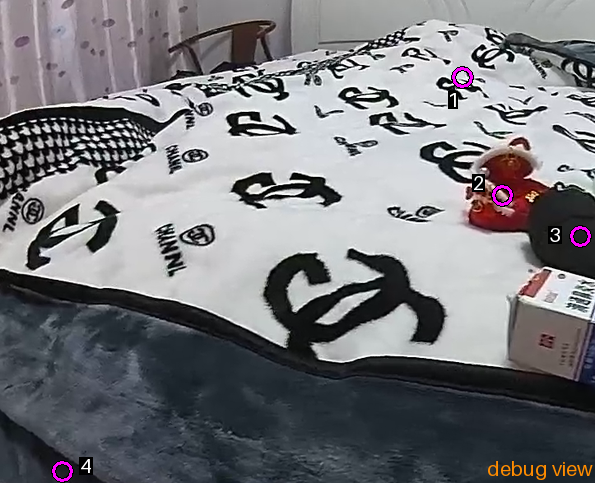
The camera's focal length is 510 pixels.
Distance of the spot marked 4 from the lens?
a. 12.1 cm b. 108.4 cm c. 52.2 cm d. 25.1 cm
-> d. 25.1 cm
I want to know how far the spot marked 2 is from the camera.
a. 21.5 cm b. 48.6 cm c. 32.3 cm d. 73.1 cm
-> c. 32.3 cm
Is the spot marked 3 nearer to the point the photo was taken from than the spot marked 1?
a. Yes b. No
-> a. Yes
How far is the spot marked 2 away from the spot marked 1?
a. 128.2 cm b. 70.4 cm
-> b. 70.4 cm
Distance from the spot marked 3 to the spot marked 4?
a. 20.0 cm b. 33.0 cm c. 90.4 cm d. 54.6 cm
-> b. 33.0 cm
